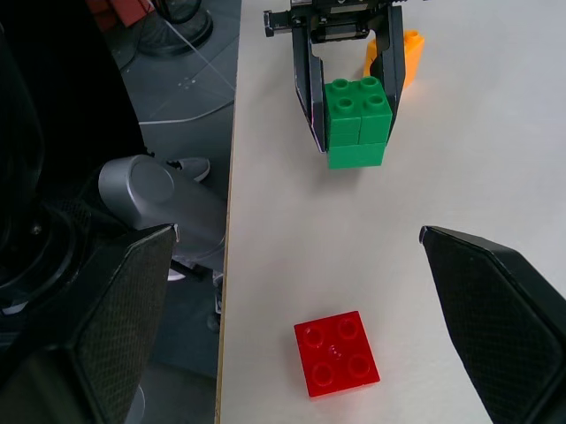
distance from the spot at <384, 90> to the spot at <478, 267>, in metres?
It's about 0.144 metres.
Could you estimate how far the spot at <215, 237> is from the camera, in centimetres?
Close to 48.2 centimetres.
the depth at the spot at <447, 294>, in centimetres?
8.7 centimetres, roughly.
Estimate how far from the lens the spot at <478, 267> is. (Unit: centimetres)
Approximately 7.4 centimetres.
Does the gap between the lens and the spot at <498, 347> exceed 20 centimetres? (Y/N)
N
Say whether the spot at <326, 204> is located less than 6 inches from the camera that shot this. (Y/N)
N
